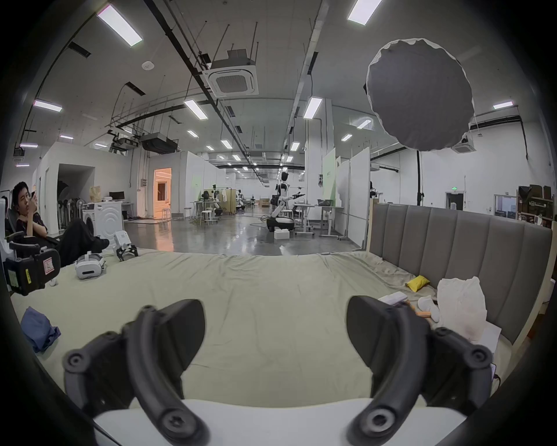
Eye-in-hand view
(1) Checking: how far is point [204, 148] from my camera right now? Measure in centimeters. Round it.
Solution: 669 cm
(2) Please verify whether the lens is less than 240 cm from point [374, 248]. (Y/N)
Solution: Y
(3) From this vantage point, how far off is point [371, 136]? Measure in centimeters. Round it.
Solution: 633 cm
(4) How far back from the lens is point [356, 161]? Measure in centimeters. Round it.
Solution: 286 cm
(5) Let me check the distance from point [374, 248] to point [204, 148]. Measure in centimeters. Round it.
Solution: 792 cm
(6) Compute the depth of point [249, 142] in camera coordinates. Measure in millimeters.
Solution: 7201 mm
